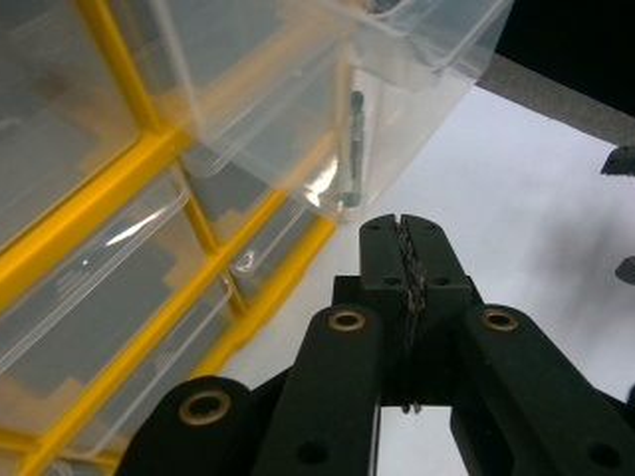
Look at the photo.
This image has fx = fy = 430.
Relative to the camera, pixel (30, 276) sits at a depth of 15.3 centimetres.
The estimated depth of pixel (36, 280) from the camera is 15.6 centimetres.
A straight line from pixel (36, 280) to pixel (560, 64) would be 138.8 centimetres long.
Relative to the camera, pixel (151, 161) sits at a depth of 17.4 centimetres.
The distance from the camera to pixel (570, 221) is 40.0 centimetres.
